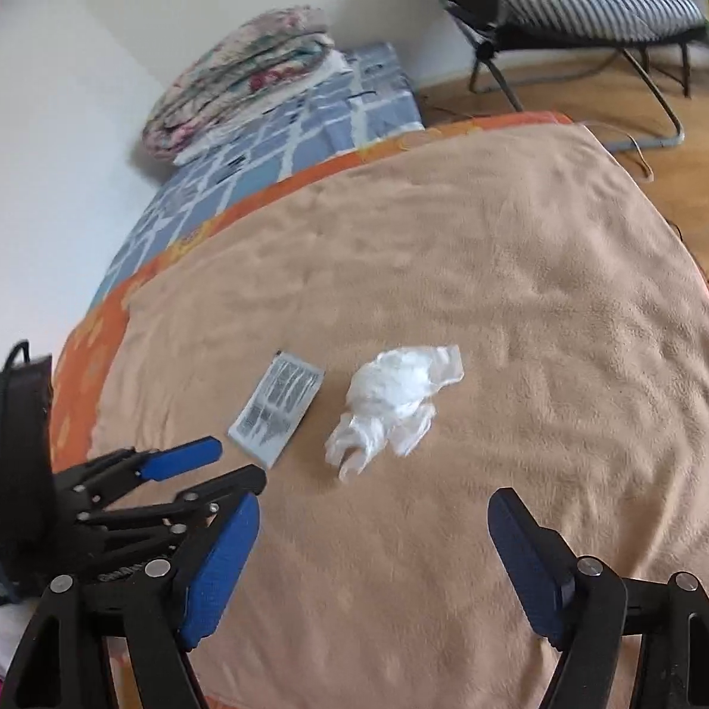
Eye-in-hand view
Comparing the wrapper with the packet, the nearer to the camera is the wrapper.
The object referred to as the packet is roughly 8 centimeters long.
The distance of the wrapper seen at (x=394, y=406) from the packet seen at (x=277, y=411) is about 10 centimeters.
A grasp on the wrapper requires a jaw opening of about 5 centimeters.
The longest side of the wrapper is approximately 10 centimeters.
